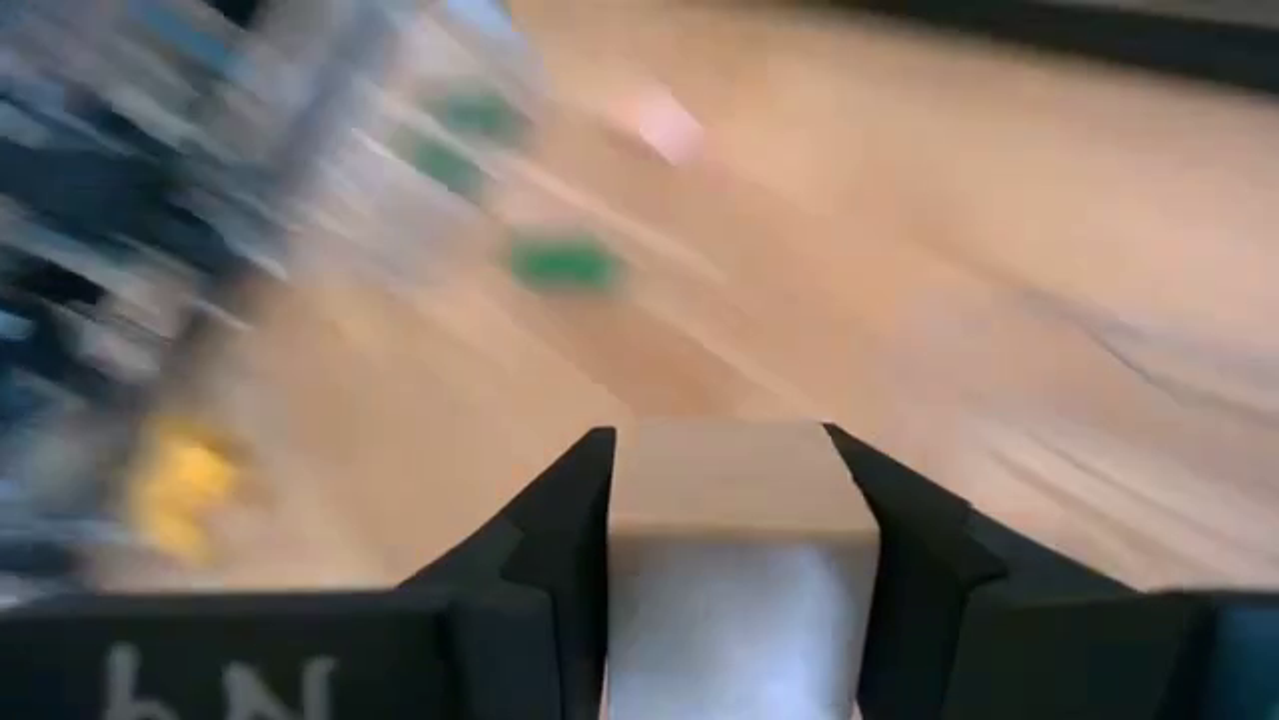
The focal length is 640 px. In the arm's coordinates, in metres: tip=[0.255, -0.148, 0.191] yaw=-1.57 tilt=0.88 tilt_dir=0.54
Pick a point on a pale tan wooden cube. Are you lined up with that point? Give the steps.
Pale tan wooden cube: pixel (724, 493)
Spot straight below the gripper: (696, 461)
Error right in the picture: about 0.015 m
Error up in the picture: about -0.009 m
Picture right, in the arm's axes = (cos(yaw), sin(yaw)) = (cos(-1.57), sin(-1.57)) = (0.001, -1.000)
Picture up, in the arm's axes = (-sin(yaw), cos(yaw)) = (1.000, 0.001)
Move = error right * picture right + error up * picture up = 0.015 * (0.001, -1.000) + (-0.009) * (1.000, 0.001) = (-0.009, -0.015) m
Goal = tip + move = (0.255, -0.148) + (-0.009, -0.015) = (0.246, -0.163) m
Distance to move = sqrt((-0.009)^2 + (-0.015)^2) = 0.017 m
Lined up (within 0.02 m)? 0.017 < 0.02, so yes
